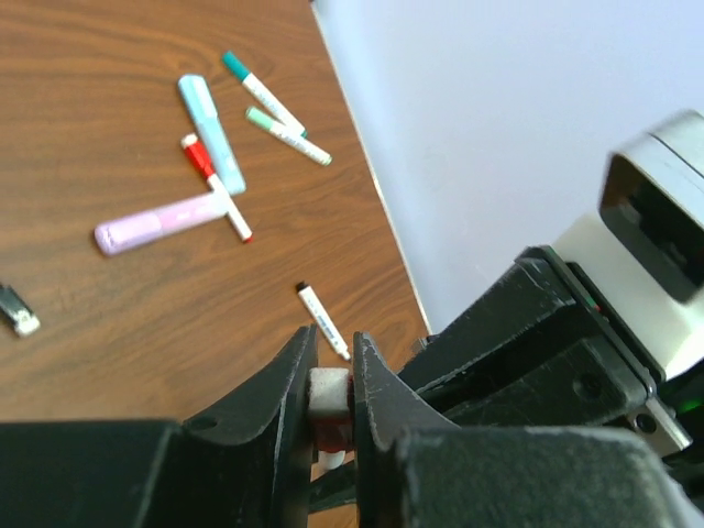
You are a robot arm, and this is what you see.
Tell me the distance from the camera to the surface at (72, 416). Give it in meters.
0.284

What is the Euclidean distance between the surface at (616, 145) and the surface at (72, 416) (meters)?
0.591

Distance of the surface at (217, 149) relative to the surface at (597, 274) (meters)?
0.358

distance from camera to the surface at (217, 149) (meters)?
0.408

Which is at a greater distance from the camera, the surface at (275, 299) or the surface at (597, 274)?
surface at (275, 299)

